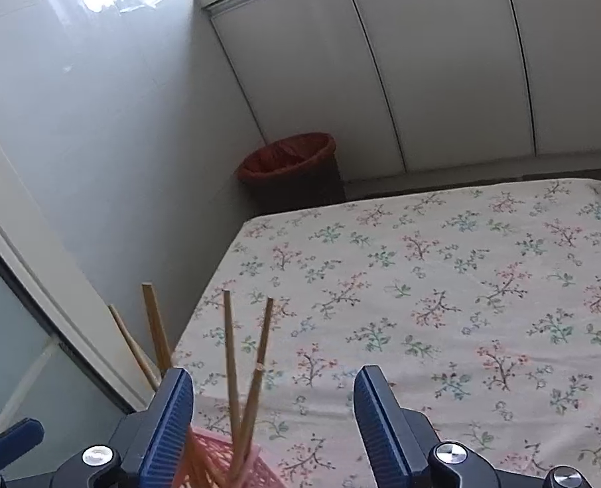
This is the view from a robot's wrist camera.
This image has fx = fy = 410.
how far away is the point at (x=231, y=250) from the camera in this shot
Use mm.
=> About 680 millimeters.
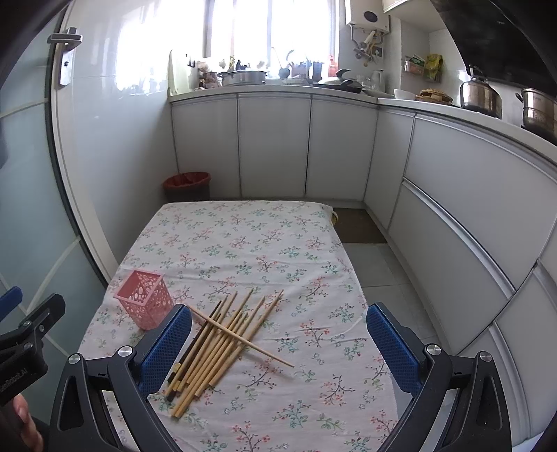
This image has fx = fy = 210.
how far away is the point at (x=137, y=197) from the camera in this shot
Use mm.
=> About 783 millimeters.
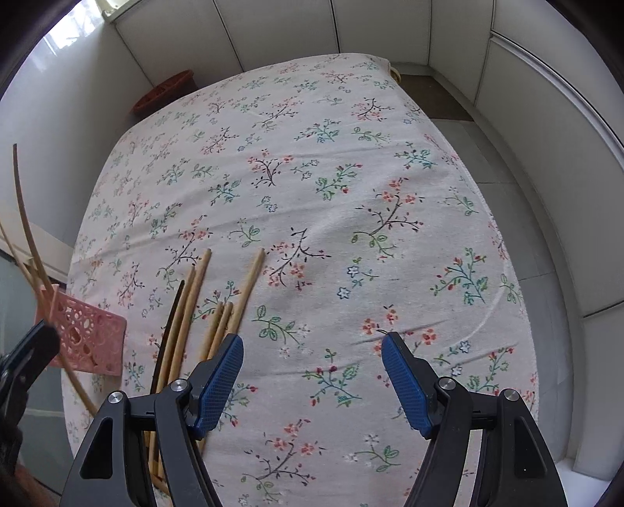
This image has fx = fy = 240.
how far away is the point at (x=272, y=133) from the camera in this shot
Use mm.
=> About 252 millimeters.
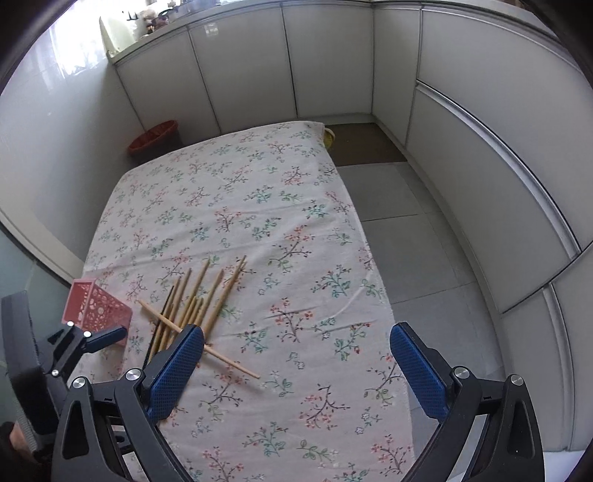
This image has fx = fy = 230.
how far away is the point at (x=282, y=120) from the camera in this shot
Use mm.
=> About 998 millimeters.
